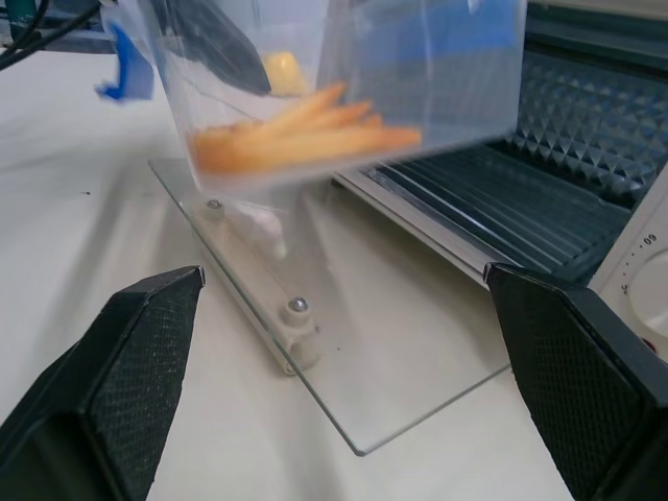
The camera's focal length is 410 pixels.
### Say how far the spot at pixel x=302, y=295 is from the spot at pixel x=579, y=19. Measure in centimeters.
Around 21.3cm.

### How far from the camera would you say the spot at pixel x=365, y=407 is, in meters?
Close to 0.181m.

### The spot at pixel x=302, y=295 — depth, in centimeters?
Estimated at 24.0cm.

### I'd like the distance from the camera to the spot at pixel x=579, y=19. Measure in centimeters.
Somewhere near 21.8cm.

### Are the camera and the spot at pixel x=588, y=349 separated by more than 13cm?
no

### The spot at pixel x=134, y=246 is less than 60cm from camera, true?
yes

